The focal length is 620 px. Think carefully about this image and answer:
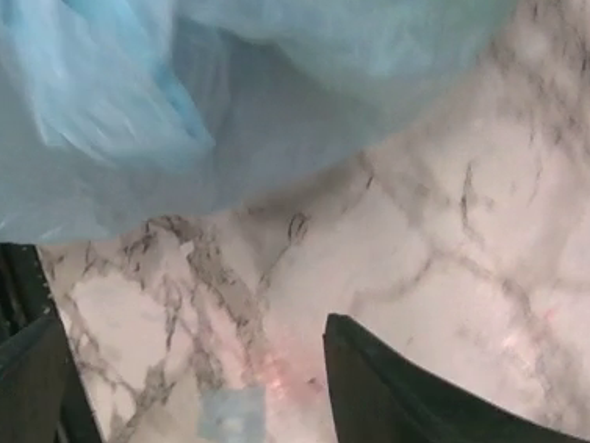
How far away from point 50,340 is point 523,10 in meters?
0.221

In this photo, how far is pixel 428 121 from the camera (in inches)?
10.31

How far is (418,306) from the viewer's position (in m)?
0.263

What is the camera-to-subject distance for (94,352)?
0.282m

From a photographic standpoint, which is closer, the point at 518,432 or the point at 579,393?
the point at 518,432

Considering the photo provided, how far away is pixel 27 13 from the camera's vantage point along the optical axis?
136mm

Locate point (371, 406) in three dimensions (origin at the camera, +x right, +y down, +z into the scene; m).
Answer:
(0.013, 0.031, 0.104)

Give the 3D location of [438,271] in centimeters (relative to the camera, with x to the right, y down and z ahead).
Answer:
(5.9, 2.1, 26.2)

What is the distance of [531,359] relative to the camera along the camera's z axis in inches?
10.13

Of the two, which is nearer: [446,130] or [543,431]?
[543,431]

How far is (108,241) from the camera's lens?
28.0 centimetres

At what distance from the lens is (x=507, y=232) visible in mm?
258

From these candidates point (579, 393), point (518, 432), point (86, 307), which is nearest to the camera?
point (518, 432)

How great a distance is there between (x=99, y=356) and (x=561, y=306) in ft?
0.663

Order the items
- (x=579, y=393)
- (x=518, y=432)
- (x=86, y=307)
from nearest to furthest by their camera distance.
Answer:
1. (x=518, y=432)
2. (x=579, y=393)
3. (x=86, y=307)

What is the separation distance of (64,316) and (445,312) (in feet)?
0.571

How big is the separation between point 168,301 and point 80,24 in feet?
0.533

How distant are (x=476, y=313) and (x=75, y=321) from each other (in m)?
0.181

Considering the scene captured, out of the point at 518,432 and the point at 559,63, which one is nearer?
the point at 518,432

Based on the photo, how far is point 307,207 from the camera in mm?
269

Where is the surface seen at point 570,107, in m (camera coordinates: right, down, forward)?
(0.106, -0.044, 0.255)

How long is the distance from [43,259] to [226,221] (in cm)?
9.4

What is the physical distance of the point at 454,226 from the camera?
261mm
